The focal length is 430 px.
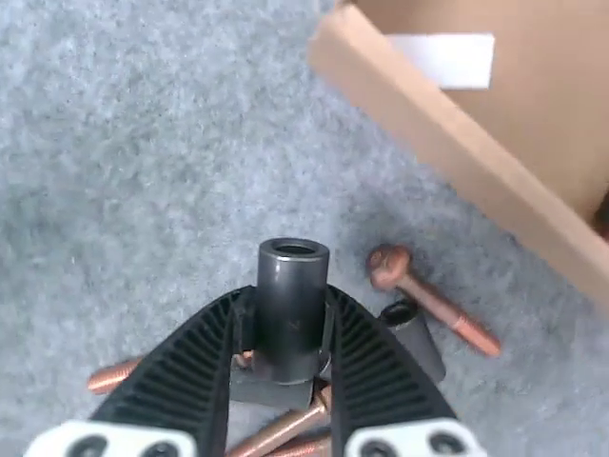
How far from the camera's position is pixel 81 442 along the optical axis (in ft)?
0.23

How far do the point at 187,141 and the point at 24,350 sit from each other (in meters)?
0.11

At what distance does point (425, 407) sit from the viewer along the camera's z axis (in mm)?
84

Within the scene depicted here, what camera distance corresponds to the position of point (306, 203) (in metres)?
0.17

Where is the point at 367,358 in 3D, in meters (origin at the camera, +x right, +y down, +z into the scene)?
(0.013, 0.030, 0.099)

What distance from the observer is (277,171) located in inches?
6.52

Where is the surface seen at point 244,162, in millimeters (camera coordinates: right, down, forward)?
(-26, -25, 163)

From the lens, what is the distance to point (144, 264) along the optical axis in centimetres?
17.0

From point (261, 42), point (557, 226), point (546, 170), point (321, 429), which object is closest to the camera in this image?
point (557, 226)

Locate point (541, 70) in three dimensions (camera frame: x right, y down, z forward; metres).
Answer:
(0.087, -0.060, 0.163)

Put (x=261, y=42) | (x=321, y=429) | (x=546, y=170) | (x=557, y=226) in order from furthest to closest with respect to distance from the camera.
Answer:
(x=321, y=429), (x=546, y=170), (x=261, y=42), (x=557, y=226)

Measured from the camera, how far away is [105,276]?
0.559 ft

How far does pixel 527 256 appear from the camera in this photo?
0.607 ft

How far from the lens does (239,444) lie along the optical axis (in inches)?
7.76

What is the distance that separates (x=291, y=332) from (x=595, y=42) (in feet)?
0.51

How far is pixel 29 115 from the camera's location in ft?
0.50

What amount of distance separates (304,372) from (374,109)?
8.7cm

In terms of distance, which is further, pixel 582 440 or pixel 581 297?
pixel 582 440

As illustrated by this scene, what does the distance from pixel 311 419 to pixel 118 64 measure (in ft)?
0.52

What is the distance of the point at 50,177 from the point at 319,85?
10.4 cm

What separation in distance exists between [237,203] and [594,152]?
0.475 feet

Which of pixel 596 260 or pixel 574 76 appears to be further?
pixel 574 76
